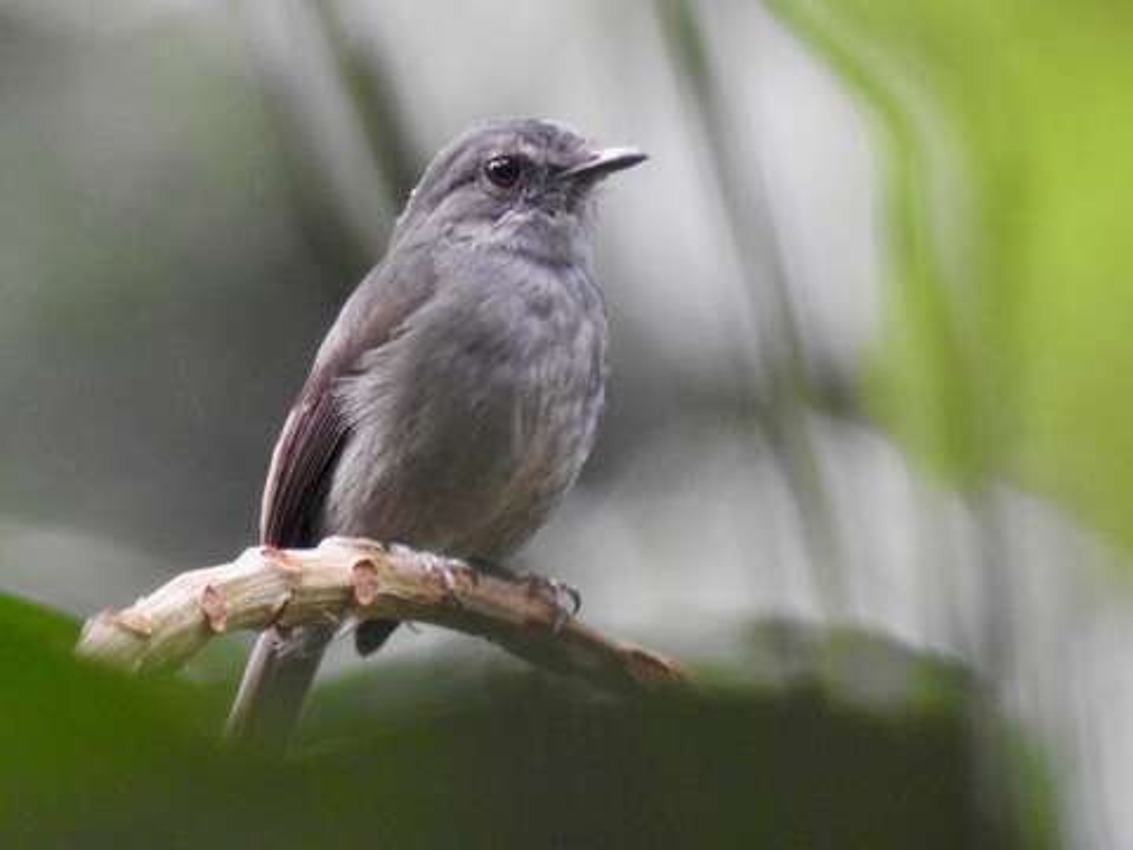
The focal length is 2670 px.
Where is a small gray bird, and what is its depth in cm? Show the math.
Pixel: (447, 381)
Endpoints: (258, 740), (574, 135)
Span in pixels = √((574 - 258)² + (740 - 135)²) = 683 px
Actual span ≈ 11.3 cm
Depth = focal length · actual span / span in pixels = 2670 · 11.3 / 683 = 44.2 cm
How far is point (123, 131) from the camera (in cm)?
51.8
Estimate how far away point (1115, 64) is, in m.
0.23
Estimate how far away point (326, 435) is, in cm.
45.0
